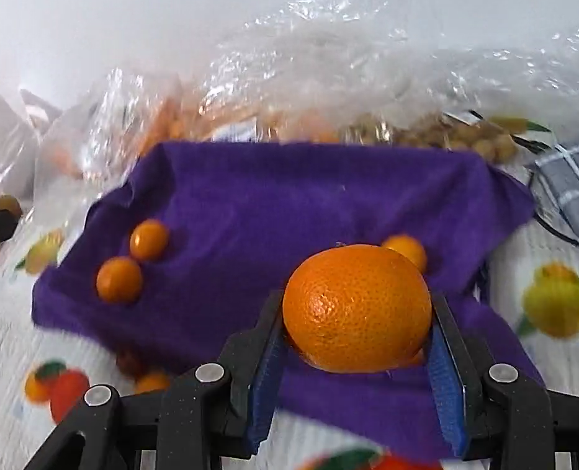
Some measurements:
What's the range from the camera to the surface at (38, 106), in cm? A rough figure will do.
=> Around 62 cm.
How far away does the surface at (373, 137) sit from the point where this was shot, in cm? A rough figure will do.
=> Around 33 cm.
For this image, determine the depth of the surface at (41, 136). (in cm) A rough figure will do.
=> Around 55 cm.
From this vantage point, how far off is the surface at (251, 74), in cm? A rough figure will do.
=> Around 36 cm.
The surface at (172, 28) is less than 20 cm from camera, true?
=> Nope.
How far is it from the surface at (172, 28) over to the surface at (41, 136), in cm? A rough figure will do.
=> Around 33 cm.
